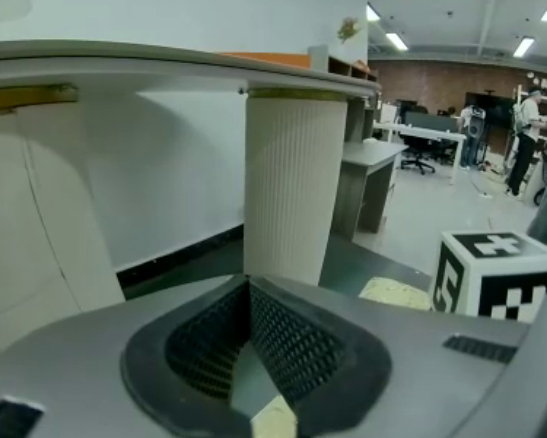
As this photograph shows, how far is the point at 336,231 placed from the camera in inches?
54.96

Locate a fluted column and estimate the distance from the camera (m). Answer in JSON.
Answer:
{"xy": [293, 183], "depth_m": 0.555}

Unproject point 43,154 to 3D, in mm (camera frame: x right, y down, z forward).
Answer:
(-279, -63, 178)

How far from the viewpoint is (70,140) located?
22.6 cm

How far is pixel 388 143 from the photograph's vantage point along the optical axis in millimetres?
1688

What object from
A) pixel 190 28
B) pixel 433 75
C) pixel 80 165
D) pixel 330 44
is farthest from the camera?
pixel 433 75

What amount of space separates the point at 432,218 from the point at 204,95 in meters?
2.40

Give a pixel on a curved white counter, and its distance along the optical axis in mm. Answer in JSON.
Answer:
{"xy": [73, 64], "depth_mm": 119}

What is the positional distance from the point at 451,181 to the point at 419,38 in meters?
3.15

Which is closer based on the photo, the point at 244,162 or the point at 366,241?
the point at 244,162

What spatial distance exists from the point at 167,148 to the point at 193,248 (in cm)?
48.5

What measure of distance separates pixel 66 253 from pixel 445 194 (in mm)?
3533

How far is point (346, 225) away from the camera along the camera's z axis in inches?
52.59

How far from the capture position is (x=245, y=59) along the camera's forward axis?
0.26 metres

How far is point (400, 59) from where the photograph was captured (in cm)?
390.0

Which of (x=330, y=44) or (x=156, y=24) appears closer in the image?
(x=156, y=24)

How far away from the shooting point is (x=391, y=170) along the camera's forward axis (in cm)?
159.5

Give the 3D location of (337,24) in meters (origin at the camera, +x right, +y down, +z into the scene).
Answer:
(0.481, -1.265, 1.113)

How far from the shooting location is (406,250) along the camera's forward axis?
1680 millimetres
